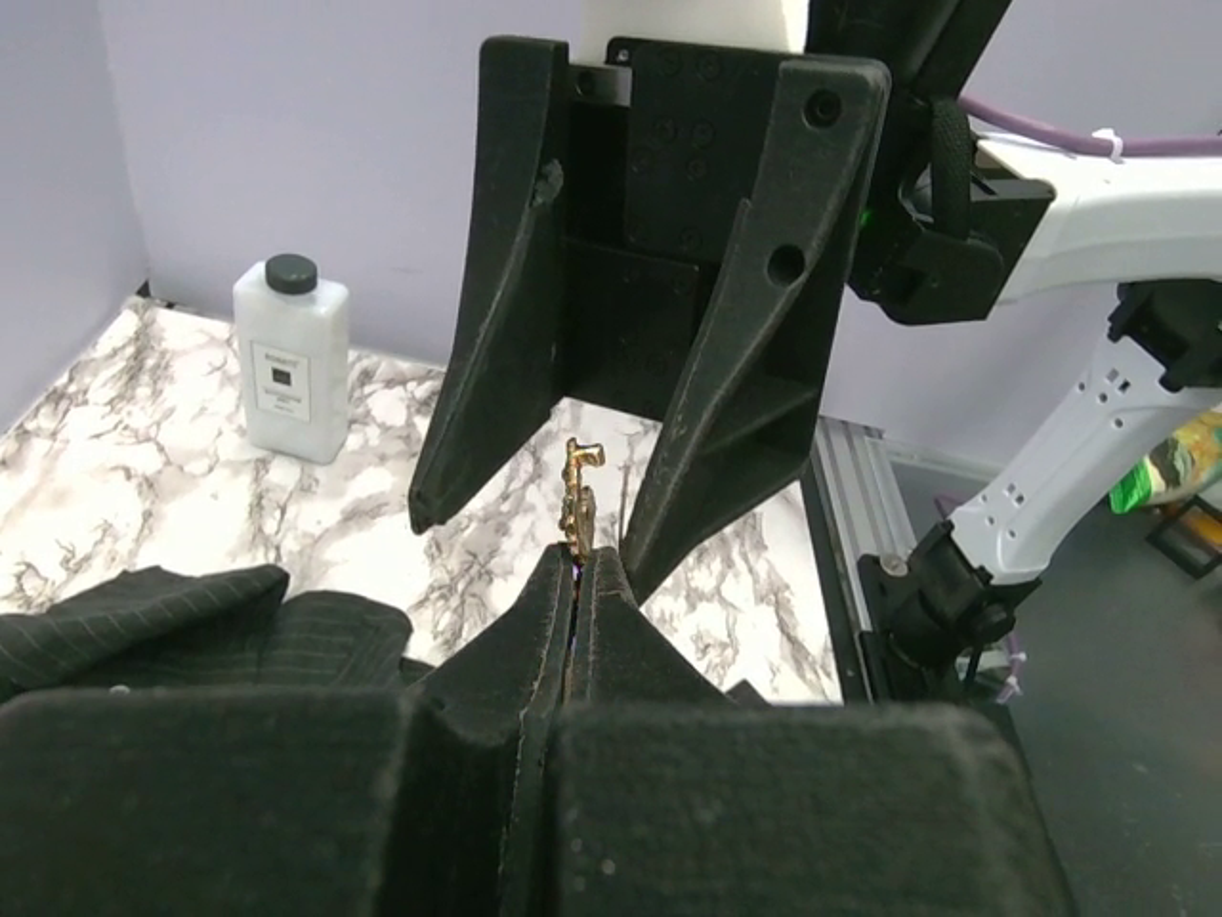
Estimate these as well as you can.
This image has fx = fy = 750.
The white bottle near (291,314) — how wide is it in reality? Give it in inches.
About 3.1in, judging by the image.

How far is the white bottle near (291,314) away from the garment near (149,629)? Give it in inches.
I'd say 9.3in.

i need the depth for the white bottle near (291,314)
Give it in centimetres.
I'd say 54.5cm.

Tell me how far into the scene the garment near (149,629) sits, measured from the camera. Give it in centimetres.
About 44.0cm from the camera.

